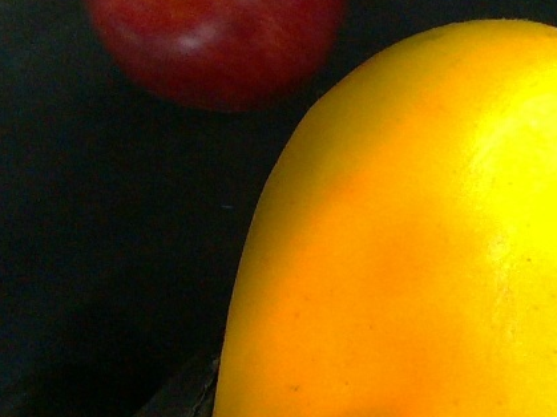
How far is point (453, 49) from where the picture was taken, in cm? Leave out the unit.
7.2

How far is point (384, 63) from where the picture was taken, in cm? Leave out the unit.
7.7

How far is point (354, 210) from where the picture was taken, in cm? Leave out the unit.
6.8

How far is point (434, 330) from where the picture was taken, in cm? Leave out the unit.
6.3

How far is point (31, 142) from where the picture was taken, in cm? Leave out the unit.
22.1

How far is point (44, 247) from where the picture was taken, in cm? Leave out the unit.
21.3

